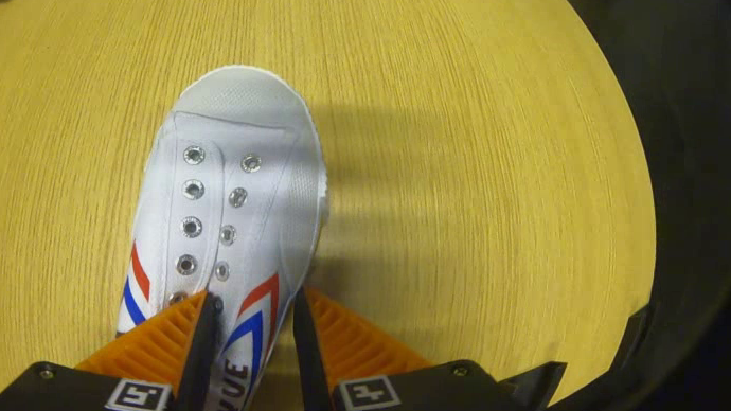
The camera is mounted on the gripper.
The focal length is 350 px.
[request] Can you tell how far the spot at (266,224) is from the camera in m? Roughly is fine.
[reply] about 0.14 metres
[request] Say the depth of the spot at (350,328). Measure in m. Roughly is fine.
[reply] about 0.12 metres
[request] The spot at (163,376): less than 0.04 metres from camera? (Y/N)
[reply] N
